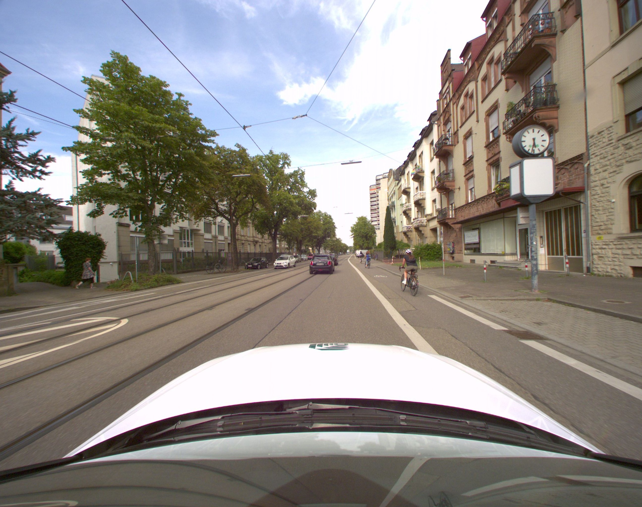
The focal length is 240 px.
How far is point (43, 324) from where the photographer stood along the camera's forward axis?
569 centimetres

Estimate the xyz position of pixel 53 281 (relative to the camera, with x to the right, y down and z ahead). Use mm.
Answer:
(-18312, 1941, 16171)

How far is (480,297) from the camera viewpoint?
296 inches

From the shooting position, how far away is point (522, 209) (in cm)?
1305

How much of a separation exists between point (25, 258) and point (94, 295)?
28633 millimetres

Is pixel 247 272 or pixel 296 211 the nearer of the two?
pixel 247 272

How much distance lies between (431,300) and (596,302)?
3.67 metres

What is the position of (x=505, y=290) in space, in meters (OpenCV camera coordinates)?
(6.02, 1.28, 8.06)

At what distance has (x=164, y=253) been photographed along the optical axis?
2844 centimetres

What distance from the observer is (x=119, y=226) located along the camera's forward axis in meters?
22.9

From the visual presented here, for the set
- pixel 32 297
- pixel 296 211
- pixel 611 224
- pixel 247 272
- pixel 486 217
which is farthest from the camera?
pixel 296 211

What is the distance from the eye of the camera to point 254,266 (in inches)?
1122

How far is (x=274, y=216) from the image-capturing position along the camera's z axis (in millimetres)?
33406

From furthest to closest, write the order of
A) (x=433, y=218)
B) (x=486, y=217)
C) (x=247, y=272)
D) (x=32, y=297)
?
(x=433, y=218) → (x=247, y=272) → (x=486, y=217) → (x=32, y=297)

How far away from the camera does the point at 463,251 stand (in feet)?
70.6

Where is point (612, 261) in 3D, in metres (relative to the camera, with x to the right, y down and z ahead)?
(10.91, 0.35, 9.12)

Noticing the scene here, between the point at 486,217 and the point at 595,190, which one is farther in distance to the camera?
the point at 486,217

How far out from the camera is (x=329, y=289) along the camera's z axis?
10121 millimetres

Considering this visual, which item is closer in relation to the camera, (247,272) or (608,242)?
(608,242)

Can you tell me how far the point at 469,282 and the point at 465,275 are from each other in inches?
95.4

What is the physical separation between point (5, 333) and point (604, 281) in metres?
16.6

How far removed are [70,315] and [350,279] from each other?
35.5ft

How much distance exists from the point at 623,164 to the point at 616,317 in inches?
297
